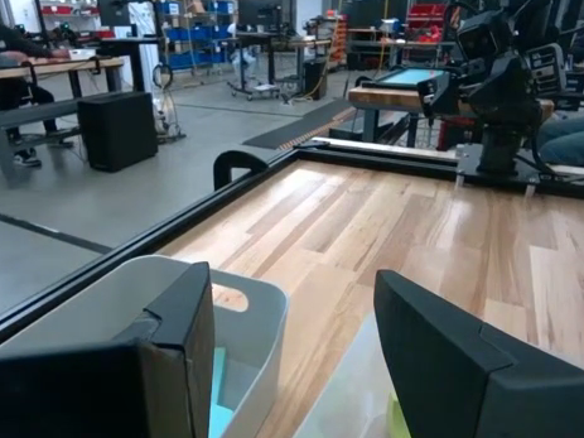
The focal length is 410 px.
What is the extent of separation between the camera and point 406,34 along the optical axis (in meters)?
4.57

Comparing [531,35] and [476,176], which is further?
[476,176]

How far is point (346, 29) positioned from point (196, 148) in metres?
2.37

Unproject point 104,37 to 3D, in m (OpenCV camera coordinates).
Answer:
(-1.759, -1.699, 3.763)

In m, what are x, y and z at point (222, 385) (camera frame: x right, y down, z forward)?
(-0.052, 0.125, 0.304)

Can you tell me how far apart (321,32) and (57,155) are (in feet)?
10.58

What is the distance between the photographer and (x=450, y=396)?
6.6 cm

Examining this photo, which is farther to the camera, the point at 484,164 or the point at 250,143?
the point at 250,143

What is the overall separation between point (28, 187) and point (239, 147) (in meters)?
1.80

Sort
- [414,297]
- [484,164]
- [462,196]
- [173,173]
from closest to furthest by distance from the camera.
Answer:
[414,297] < [462,196] < [484,164] < [173,173]

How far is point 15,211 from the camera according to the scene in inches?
105.50

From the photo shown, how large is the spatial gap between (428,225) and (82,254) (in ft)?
6.92

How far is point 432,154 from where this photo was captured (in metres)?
0.82

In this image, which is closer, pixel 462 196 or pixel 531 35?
pixel 531 35

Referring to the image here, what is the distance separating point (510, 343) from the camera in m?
0.07

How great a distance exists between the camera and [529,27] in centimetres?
54.4

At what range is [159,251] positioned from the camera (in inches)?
19.36

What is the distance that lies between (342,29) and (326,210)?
190.44 inches

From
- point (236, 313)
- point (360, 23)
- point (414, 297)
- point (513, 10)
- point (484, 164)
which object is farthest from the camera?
point (360, 23)

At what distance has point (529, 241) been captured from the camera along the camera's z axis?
0.52 m

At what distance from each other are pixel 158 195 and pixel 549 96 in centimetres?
277.1

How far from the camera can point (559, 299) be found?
0.41 metres

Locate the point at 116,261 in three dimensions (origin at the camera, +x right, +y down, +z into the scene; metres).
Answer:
(-0.194, 0.047, 0.448)
